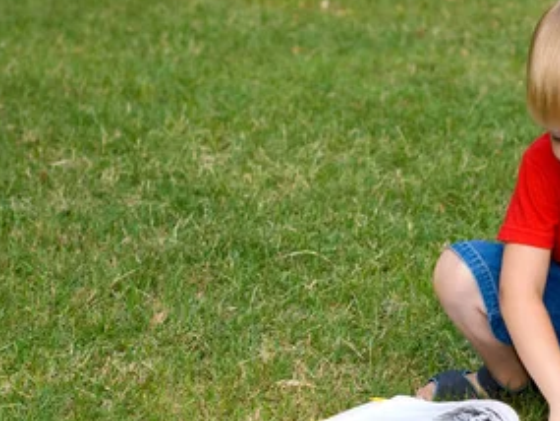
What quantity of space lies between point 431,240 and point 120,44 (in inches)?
110

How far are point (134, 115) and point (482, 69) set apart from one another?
1.62 m

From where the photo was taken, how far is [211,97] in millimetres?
5800

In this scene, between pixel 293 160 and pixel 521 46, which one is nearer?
pixel 293 160

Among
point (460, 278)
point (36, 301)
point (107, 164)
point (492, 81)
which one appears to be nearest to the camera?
point (460, 278)

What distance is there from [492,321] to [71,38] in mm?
4079

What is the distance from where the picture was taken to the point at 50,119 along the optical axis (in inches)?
218

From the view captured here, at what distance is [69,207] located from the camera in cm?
466

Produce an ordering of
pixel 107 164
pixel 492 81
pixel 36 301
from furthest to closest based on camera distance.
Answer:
pixel 492 81
pixel 107 164
pixel 36 301

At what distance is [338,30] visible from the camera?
23.7 ft

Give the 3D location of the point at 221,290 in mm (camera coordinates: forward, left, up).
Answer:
(4055, 151, -205)

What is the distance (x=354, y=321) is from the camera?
386cm

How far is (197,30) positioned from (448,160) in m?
2.30

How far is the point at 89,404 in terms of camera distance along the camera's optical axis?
334 centimetres

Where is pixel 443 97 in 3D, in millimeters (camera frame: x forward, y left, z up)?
(5968, -621, 431)

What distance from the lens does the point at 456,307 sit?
3344 mm

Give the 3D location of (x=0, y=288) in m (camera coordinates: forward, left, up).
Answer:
(4.02, 0.70, -0.20)

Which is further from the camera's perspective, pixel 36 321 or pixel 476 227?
pixel 476 227

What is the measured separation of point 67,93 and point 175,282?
1.95 m

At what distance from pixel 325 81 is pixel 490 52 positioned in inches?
42.2

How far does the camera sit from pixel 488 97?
19.5 feet

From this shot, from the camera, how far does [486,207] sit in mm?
4714
